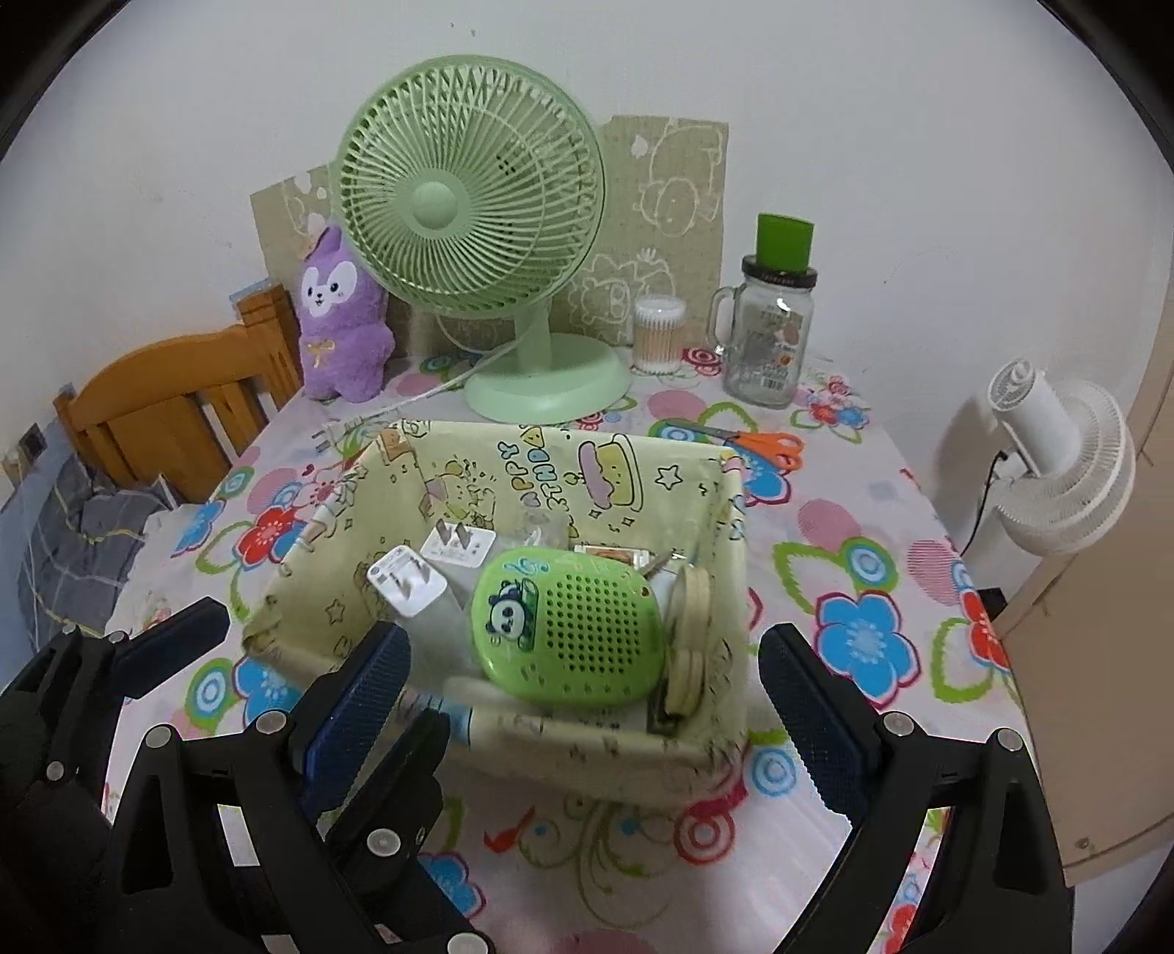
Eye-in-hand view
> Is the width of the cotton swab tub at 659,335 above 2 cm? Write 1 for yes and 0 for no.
1
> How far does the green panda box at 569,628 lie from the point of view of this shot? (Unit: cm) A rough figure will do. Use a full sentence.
In this image, the depth of the green panda box at 569,628 is roughly 19 cm.
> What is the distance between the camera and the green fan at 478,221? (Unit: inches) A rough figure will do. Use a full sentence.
The camera sees the green fan at 478,221 at a depth of 10 in.
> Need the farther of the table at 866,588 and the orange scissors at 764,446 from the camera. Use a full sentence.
Depth comparison of the table at 866,588 and the orange scissors at 764,446: the farther is the orange scissors.
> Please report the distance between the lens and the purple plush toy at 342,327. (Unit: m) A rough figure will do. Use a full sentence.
The purple plush toy at 342,327 has a depth from the camera of 0.42 m.
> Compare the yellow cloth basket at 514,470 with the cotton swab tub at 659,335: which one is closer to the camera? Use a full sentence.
Of the yellow cloth basket at 514,470 and the cotton swab tub at 659,335, the shallower in depth is the yellow cloth basket.
